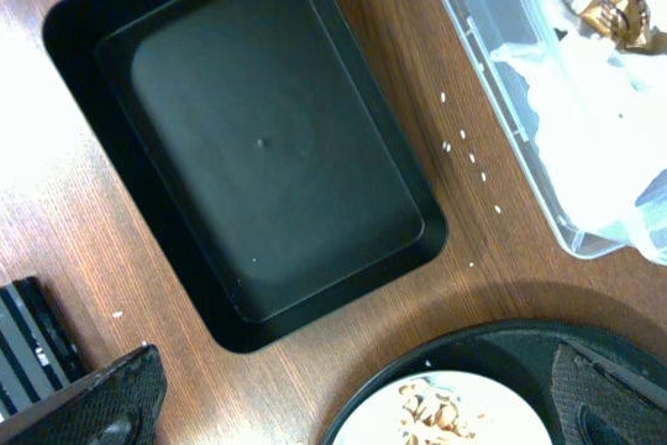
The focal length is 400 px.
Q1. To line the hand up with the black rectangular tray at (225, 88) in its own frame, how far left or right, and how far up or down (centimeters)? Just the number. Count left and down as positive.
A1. (+10.5, -3.1)

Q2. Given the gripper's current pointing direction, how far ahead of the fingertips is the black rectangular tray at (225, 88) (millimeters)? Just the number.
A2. 252

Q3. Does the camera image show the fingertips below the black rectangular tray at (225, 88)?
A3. yes

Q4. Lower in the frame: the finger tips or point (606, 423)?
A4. point (606, 423)

